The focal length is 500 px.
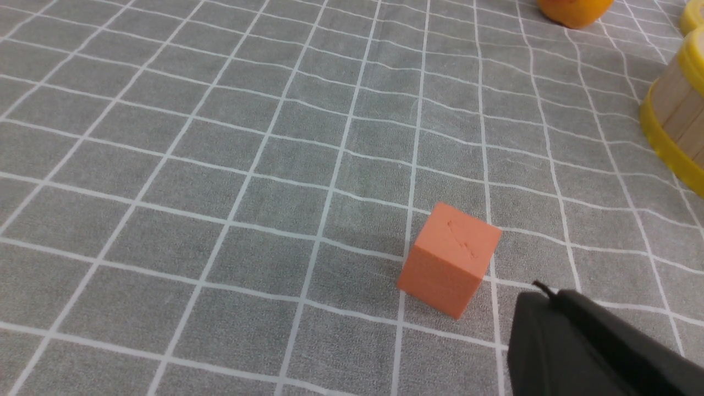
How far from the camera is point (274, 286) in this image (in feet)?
0.792

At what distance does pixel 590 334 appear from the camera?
0.096m

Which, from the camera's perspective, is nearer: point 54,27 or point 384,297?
point 384,297

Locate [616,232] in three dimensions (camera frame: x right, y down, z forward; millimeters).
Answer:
(163, 17, 312)

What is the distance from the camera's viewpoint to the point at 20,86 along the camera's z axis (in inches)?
12.22

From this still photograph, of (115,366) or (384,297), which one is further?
(384,297)

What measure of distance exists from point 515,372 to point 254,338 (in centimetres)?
13.8

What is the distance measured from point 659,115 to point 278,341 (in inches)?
13.53

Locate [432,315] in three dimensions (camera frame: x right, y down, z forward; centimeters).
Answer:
(3.8, 5.5, 24.6)

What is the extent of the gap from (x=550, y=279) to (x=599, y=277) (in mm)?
34

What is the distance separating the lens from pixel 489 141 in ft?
1.163

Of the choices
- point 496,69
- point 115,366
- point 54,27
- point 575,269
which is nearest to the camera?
point 115,366

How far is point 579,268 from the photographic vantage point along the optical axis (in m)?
0.287

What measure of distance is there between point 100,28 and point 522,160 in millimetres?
319

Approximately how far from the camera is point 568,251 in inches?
11.59

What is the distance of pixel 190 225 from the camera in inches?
10.19

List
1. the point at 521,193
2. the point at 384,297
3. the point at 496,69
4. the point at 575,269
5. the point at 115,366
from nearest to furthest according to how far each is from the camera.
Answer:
the point at 115,366 → the point at 384,297 → the point at 575,269 → the point at 521,193 → the point at 496,69

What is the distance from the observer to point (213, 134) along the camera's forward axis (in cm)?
31.0

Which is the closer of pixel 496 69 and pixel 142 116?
pixel 142 116

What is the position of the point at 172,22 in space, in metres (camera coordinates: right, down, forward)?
(-0.142, -0.141, 0.387)

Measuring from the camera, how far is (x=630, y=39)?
0.517 meters

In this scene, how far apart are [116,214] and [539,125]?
0.976 ft

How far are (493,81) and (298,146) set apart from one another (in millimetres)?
189
